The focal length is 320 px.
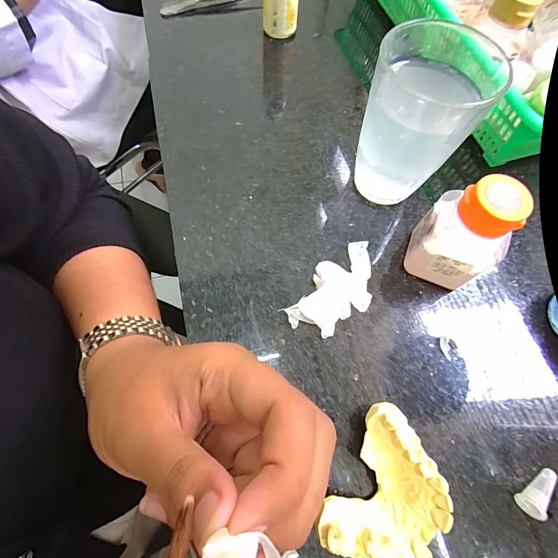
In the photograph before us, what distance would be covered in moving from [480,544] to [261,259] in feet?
0.652

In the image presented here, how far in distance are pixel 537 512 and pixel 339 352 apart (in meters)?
0.125

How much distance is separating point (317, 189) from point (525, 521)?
234 millimetres

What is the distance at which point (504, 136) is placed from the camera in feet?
0.762

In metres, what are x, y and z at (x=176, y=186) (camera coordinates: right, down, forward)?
(-0.078, -0.071, 0.243)

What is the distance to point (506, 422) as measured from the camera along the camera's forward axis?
0.611 feet

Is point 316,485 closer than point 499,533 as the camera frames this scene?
Yes

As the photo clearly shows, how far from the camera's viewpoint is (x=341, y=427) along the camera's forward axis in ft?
0.597

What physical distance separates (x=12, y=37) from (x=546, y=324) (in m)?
0.712

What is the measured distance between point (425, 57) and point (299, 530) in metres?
0.239

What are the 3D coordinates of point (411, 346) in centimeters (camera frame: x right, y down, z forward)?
(8.4, 4.3, 20.1)

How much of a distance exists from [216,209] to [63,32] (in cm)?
58.2

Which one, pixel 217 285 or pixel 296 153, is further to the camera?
pixel 296 153

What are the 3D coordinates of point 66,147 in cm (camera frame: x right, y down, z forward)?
(-15.7, -9.7, 23.5)

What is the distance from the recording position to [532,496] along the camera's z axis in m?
0.165

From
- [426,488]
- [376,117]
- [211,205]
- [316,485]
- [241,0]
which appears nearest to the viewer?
[316,485]

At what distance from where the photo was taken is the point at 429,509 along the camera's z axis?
0.152 m

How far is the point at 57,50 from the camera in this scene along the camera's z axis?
0.534 m

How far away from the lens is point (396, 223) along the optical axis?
236 mm

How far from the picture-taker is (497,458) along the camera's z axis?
179 millimetres

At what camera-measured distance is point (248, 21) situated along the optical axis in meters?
0.329

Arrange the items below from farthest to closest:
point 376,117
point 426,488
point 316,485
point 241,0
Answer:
point 241,0 > point 376,117 > point 426,488 > point 316,485

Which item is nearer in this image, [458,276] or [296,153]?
[458,276]
